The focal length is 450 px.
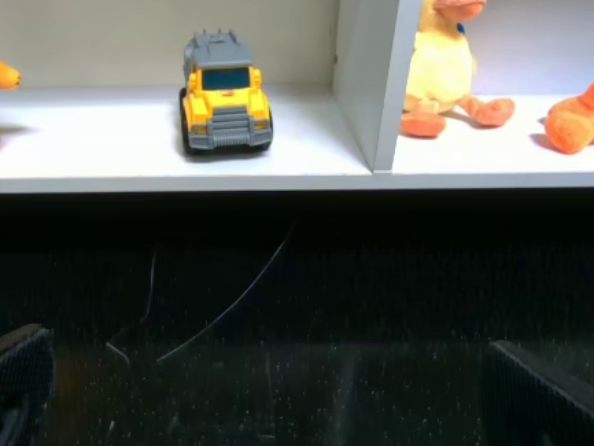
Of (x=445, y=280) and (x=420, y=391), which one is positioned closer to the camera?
(x=420, y=391)

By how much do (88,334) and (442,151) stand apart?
0.913 feet

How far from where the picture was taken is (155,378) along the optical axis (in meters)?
0.262

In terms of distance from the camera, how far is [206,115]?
283mm

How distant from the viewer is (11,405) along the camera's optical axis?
3.12 inches

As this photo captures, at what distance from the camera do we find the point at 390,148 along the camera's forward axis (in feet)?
0.964

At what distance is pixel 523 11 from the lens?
0.416 meters

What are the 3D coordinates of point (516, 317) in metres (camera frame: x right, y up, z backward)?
(0.150, -0.066, -0.327)

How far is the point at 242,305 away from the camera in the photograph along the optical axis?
320mm

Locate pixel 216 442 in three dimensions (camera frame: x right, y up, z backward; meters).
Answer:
(-0.043, -0.117, -0.231)

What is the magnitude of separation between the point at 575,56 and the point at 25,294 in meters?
0.521

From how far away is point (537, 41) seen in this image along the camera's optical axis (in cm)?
43.1

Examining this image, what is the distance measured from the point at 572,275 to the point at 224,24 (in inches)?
14.36

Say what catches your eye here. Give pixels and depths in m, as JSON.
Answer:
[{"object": "yellow duck", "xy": [443, 59], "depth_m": 0.353}, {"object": "yellow toy truck", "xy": [224, 94], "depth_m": 0.287}]

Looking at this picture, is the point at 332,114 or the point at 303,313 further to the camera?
the point at 332,114

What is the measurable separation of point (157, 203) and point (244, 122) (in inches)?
6.97

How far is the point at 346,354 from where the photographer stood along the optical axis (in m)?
0.289

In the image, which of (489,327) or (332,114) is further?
(332,114)
